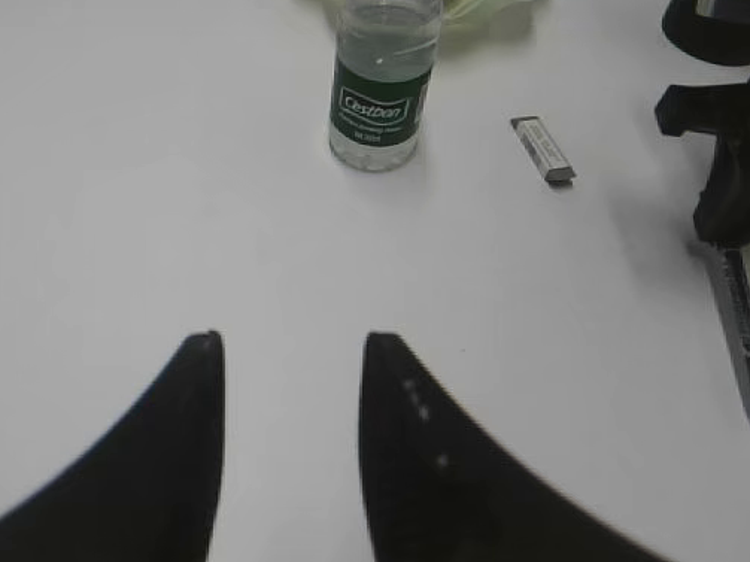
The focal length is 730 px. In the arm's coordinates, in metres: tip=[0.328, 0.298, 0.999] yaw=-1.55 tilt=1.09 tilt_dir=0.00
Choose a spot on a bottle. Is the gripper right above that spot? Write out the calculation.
Bottle: pixel (391, 14)
Going straight down, the gripper lands: below the image
Gap right in the image ≈ 0.063 m
Gap up in the image ≈ 0.279 m
Image right, in the arm's axes = (cos(yaw), sin(yaw)) = (cos(-1.55), sin(-1.55)) = (0.021, -1.000)
Image up, in the arm's axes = (-sin(yaw), cos(yaw)) = (1.000, 0.021)
Move = gap right * image right + gap up * image up = 0.063 * (0.021, -1.000) + 0.279 * (1.000, 0.021) = (0.280, -0.057) m
New position = tip + move = (0.328, 0.298) + (0.280, -0.057) = (0.608, 0.241) m
Distance to move = sqrt(0.280^2 + (-0.057)^2) = 0.286 m
Lined up (within 0.02 m)? 0.286 >= 0.02, so no
